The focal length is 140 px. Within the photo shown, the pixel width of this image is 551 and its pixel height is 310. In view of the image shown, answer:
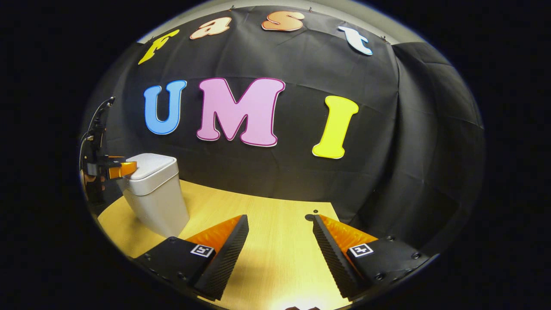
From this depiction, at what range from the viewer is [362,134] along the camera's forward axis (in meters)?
0.54

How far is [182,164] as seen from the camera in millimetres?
590

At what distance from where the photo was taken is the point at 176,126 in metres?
0.49

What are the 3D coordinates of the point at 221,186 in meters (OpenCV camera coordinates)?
(-0.292, 0.161, 0.657)

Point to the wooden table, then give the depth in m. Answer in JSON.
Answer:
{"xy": [276, 233], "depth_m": 0.445}

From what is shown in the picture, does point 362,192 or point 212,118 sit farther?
point 362,192

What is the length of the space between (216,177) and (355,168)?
699mm

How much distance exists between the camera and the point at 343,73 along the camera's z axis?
42.9 cm

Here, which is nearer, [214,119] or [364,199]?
[214,119]

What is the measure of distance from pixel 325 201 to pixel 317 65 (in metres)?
0.76

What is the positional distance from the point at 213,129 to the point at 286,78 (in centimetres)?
37.6

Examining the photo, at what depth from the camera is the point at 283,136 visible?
0.54 meters

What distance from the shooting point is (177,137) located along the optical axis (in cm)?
52.0

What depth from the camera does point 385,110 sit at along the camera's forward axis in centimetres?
49.2

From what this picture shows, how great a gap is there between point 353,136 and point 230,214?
665 mm

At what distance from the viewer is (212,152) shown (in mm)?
564

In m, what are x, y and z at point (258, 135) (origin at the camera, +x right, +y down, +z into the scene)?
(-0.072, -0.104, 0.530)

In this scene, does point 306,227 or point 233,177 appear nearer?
point 306,227
